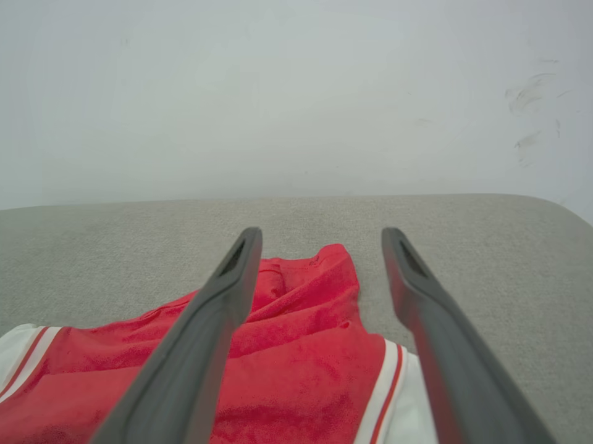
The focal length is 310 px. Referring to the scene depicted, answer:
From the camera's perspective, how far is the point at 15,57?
1.975ft

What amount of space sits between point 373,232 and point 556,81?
1.496ft

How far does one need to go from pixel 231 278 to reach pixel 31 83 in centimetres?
81.5

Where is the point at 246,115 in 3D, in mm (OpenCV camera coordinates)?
(-98, -211, 598)

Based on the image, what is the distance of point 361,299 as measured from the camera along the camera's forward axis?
28.5cm

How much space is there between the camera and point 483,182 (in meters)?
0.60

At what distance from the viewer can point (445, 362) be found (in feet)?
0.20

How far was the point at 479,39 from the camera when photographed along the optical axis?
0.47m

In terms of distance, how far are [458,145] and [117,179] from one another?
2.477 ft

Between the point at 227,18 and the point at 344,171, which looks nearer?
the point at 227,18

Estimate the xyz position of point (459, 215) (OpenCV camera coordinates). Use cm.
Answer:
(22.3, -0.9, 39.4)

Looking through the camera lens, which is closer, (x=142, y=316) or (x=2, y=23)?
(x=142, y=316)

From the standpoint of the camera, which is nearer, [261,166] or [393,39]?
[393,39]

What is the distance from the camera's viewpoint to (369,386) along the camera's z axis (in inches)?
7.04

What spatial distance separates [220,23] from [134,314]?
1.590 ft

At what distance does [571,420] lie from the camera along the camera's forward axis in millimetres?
185

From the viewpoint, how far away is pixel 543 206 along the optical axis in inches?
16.08
